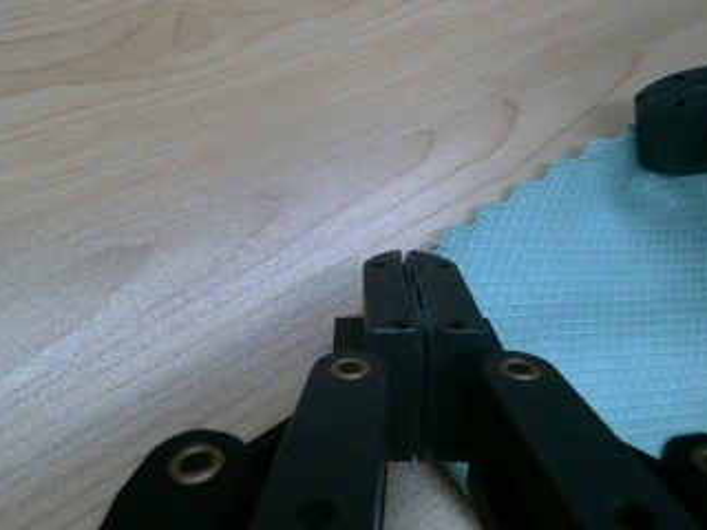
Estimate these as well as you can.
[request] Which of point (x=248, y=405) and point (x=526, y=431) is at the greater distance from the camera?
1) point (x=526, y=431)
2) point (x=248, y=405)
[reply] 2
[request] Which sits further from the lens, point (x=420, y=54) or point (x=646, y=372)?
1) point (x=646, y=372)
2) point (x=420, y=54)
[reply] 2
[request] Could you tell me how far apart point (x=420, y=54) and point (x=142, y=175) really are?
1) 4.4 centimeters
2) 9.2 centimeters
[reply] 2
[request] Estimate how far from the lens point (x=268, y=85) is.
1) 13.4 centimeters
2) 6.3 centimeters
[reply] 1
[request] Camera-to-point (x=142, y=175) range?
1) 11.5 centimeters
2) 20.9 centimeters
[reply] 1
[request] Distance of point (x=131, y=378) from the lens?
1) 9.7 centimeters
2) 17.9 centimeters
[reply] 1
